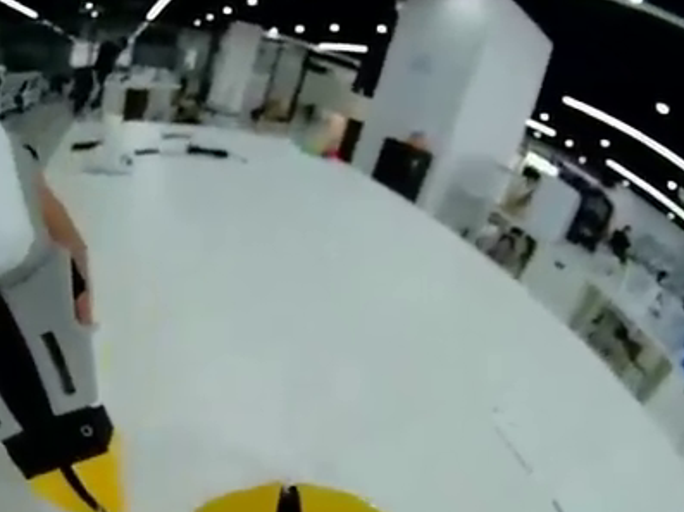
Tell which is farther away: the spot at pixel x=226, y=459 or the spot at pixel x=426, y=368. Answer: The spot at pixel x=426, y=368
Taking depth into account, what's the distance between the spot at pixel x=426, y=368 and the spot at pixel x=498, y=99 in millimeters? Answer: Approx. 2171 mm
Depth estimate for the spot at pixel x=128, y=447, please. In millimeters, please. Answer: Approx. 207 mm
